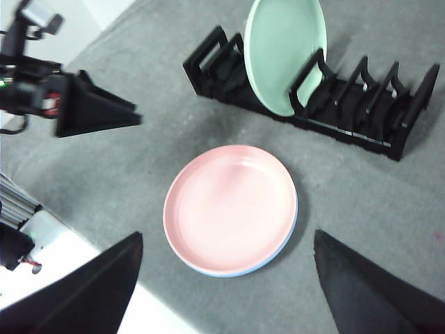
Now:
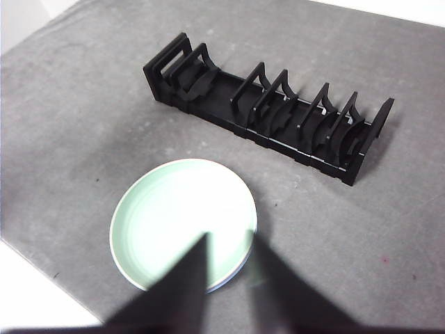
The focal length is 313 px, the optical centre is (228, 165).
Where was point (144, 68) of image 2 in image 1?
[183, 64]
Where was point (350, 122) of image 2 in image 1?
[393, 96]
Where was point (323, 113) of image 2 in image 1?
[364, 89]
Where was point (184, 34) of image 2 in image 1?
[219, 27]
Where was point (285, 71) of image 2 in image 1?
[320, 50]
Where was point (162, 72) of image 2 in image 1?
[201, 66]
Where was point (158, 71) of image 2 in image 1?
[197, 66]
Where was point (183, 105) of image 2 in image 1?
[222, 96]
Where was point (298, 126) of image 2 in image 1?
[336, 103]
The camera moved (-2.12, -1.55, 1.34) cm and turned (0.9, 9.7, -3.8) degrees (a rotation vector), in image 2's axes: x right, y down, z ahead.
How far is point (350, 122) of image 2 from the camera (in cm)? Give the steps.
Same point in image 1: (393, 96)
Lens distortion: small
With the camera's turn undone = (393, 96) rotated by (-0.9, -9.7, 3.8) degrees = (334, 114)
Shift in x = 334 - 350 = -16 px
Pixels from centre = 334 - 228 = 106 px
Depth = (focal length · move right - pixels from centre · move ahead) / shift = (313 · (-2.12) - 106 · 1.34) / (-16) = (-663.56 - 142.04) / (-16) = -805.6 / (-16) = 50.4 cm
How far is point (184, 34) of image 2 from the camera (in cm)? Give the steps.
Same point in image 1: (219, 27)
Lens distortion: small
With the camera's turn undone = (219, 27) rotated by (-0.9, -9.7, 3.8) degrees = (175, 29)
Shift in x = 175 - 184 = -9 px, too small to triangulate
Depth by eye ≈ 60.0 cm
